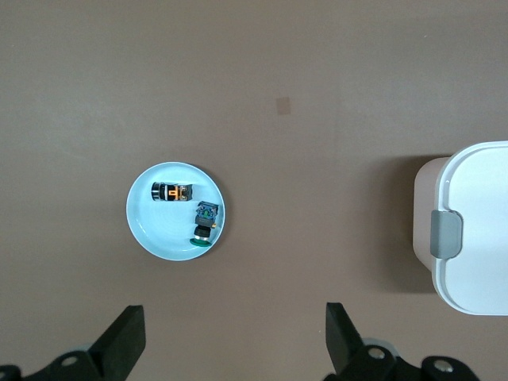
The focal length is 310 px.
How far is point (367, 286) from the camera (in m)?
0.577
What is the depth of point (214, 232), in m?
0.572
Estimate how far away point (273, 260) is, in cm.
58.3
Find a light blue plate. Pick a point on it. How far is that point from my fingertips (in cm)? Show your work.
Where the fingertips would meet: pixel (237, 310), depth: about 16.4 cm
Light blue plate: pixel (163, 225), depth: about 58.3 cm
Ahead = object depth - fingertip depth = 58.3 - 16.4 = 41.9 cm
Right of the fingertips: about -16.7 cm
Down from the fingertips: about -0.2 cm
Straight-line distance = sqrt(ahead^2 + right^2 + down^2) = sqrt(41.9^2 + (-16.7)^2 + (-0.2)^2) = 45.1 cm
